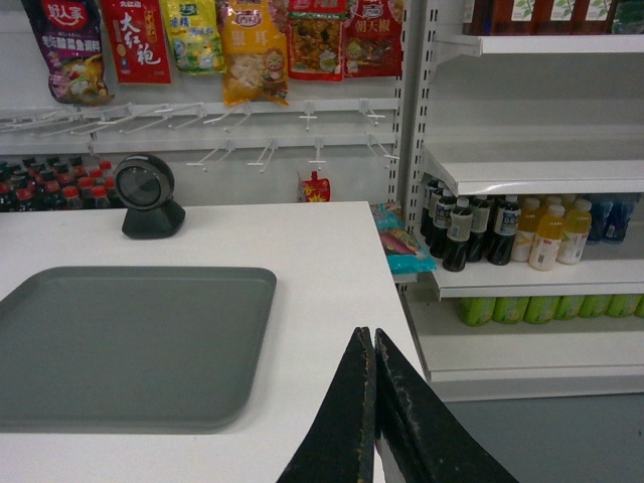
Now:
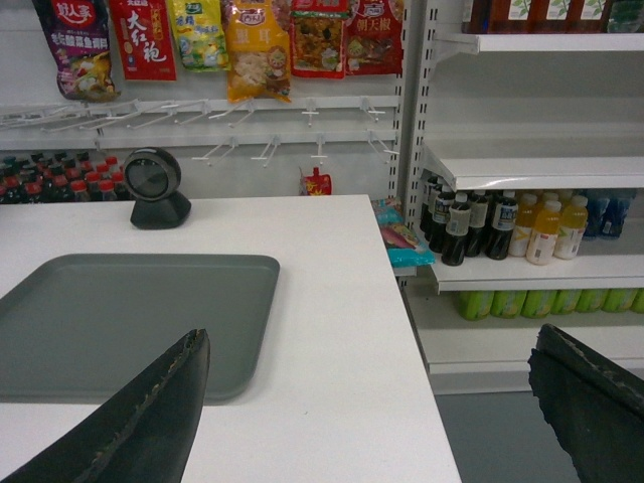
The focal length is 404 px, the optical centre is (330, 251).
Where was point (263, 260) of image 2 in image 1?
[259, 272]
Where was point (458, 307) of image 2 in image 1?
[459, 313]
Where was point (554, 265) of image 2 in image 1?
[558, 270]
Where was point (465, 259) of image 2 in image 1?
[467, 264]
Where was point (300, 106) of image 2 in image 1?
[298, 109]
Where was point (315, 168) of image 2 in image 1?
[313, 172]
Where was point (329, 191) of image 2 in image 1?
[328, 196]
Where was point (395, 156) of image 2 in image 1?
[395, 160]
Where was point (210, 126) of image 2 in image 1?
[206, 130]
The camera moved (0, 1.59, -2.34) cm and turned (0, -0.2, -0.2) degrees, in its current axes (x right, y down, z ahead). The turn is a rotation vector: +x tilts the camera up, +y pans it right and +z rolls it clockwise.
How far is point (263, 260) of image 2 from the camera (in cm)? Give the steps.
Match in image 1: (259, 272)
Lens distortion: small
With the camera's turn undone = (259, 272) rotated by (0, 0.2, 0.2) degrees = (260, 272)
Parallax in y = 272 - 260 = 12 px
Pixels from centre = 272 - 251 = 21 px
Depth = (focal length · move down - pixels from centre · move ahead) / parallax = (404 · 1.59 - 21 · (-2.34)) / 12 = (642.36 - (-49.14)) / 12 = 691.5 / 12 = 57.6 cm
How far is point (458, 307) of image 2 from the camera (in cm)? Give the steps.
Match in image 1: (459, 313)
Lens distortion: small
With the camera's turn undone = (459, 313) rotated by (0, 0.2, 0.2) degrees = (460, 314)
Parallax in y = 314 - 307 = 7 px, too small to triangulate
Depth by eye ≈ 137.7 cm
